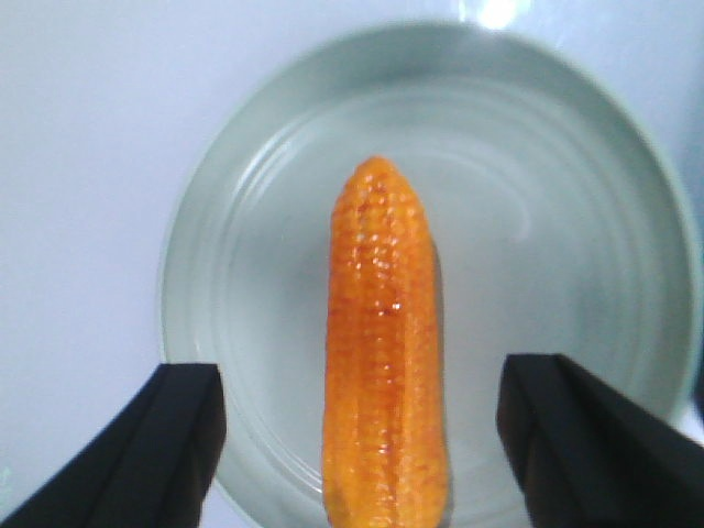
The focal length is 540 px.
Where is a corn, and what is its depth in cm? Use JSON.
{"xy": [385, 331], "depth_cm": 18.2}
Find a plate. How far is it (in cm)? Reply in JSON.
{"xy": [550, 220], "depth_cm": 20.2}
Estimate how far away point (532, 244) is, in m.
0.204
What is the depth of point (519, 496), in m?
0.190
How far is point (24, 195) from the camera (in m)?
0.307
